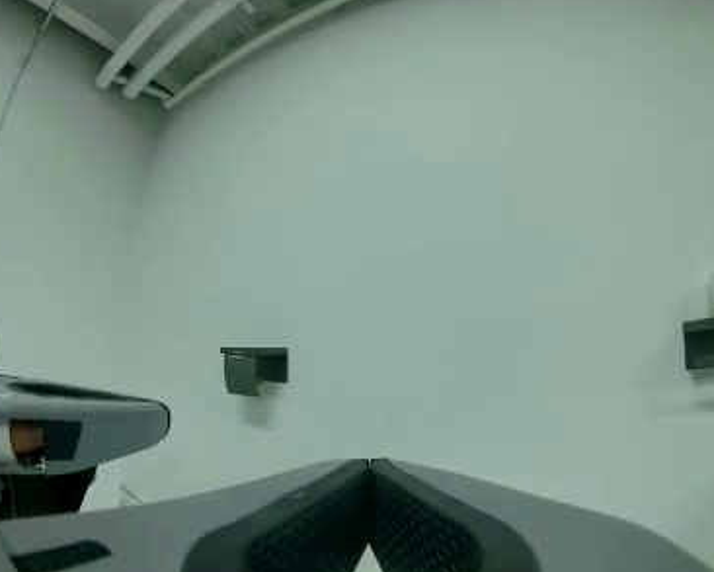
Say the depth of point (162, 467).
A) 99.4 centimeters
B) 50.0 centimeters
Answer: A)
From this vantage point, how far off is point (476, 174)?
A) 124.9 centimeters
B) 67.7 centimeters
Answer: B)
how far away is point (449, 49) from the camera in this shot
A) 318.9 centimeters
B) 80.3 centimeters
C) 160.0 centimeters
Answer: B)
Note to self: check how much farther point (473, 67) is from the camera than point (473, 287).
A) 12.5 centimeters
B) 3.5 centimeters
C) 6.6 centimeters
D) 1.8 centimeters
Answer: A)
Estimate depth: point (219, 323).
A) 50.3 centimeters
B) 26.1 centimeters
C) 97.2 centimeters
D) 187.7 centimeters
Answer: C)
